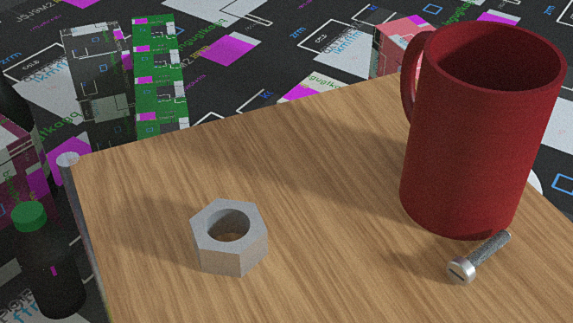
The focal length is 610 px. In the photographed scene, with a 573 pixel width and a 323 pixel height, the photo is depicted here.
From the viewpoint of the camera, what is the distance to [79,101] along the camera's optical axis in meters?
0.731

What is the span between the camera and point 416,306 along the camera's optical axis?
0.321 meters

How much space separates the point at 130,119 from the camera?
0.775m

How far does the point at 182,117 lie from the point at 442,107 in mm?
365

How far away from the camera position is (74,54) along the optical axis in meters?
0.701

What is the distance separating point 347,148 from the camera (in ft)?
1.370

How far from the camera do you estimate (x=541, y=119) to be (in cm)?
30.5

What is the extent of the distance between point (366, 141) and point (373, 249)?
0.097 metres

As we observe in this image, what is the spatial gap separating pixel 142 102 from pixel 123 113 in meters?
0.133

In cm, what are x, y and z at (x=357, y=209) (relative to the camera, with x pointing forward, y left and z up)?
(37.4, -4.4, -3.0)

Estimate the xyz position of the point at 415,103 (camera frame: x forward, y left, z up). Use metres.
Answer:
(0.337, -0.071, 0.032)

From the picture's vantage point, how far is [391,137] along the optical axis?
1.400ft

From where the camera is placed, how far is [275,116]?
444 millimetres

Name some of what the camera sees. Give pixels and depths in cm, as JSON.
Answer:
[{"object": "bottle", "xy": [47, 261], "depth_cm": 61.0}, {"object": "nut", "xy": [224, 222], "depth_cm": 35.3}]

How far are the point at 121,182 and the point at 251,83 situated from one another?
637mm
